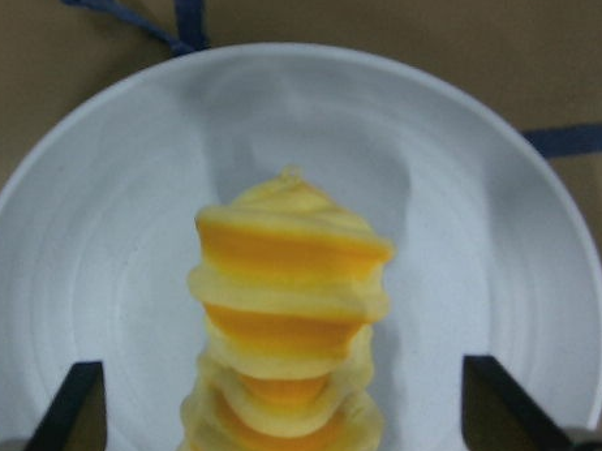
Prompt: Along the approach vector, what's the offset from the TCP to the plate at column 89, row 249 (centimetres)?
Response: Around 5.0 centimetres forward.

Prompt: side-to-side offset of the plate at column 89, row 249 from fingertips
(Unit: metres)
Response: About 0.062 metres to the left, I think.

